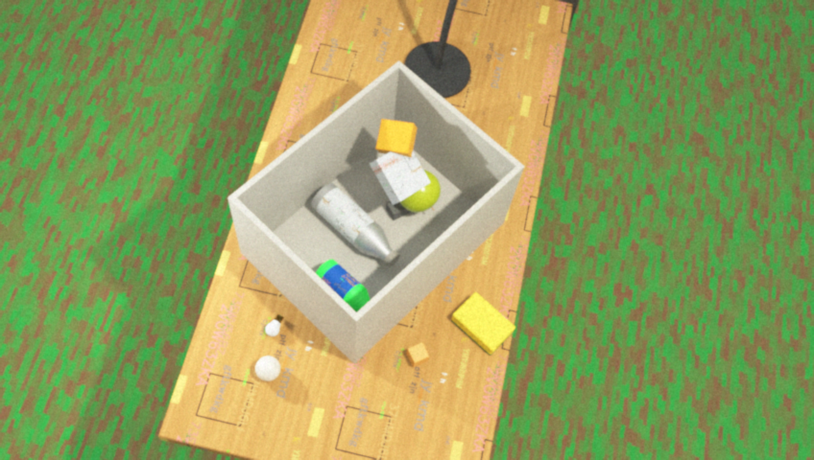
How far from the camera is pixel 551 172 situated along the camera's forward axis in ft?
8.221

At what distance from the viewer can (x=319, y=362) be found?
160.4 cm

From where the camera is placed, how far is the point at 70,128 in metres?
2.464

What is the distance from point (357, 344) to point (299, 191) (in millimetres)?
322

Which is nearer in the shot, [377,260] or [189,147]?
[377,260]

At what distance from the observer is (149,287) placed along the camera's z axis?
2.281 m

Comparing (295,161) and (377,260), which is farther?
(377,260)

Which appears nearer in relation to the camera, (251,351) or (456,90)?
(251,351)

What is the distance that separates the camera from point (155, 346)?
221.6cm

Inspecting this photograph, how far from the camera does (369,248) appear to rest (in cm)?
165.5

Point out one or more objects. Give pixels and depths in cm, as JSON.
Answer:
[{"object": "bulb", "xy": [275, 326], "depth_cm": 160.4}]

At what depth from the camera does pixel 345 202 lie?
65.98 inches

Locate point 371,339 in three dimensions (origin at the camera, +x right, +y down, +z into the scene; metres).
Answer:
(-0.061, 0.191, 1.579)

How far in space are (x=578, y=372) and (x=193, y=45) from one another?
1.406 meters

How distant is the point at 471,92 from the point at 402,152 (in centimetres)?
35.9

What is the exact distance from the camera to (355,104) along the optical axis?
5.227ft

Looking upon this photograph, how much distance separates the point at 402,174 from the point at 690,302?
110.4cm

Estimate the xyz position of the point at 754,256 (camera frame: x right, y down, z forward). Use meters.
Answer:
(0.930, 0.071, 2.434)
